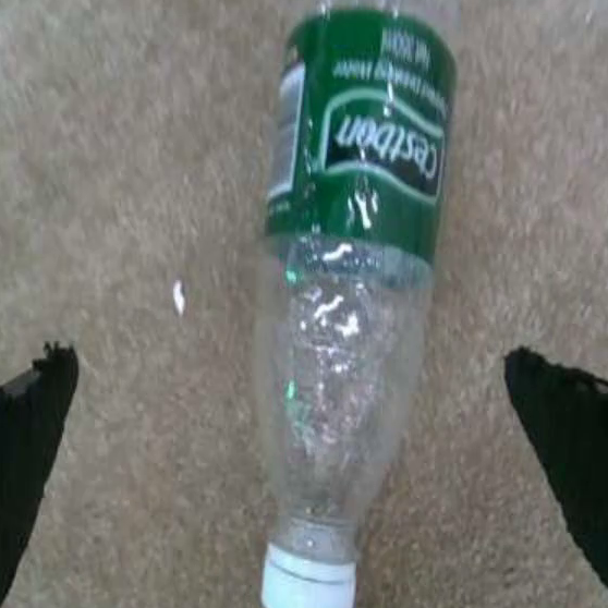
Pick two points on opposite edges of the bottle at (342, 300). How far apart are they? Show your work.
True size ≈ 6.0 cm
Opposite edges: (257, 291), (427, 310)
Size in pixels = √((427 - 257)² + (310 - 291)²) = 171 px
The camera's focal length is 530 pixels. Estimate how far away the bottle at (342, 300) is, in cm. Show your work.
Distance from the camera = focal length · true size / size in pixels = 530 · 6.0 / 171 = 18.6 cm
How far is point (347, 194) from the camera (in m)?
0.168
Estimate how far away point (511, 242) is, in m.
0.215
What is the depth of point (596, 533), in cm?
9.6
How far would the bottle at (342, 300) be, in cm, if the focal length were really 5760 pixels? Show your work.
Distance from the camera = focal length · true size / size in pixels = 5760 · 6.0 / 171 = 202.1 cm
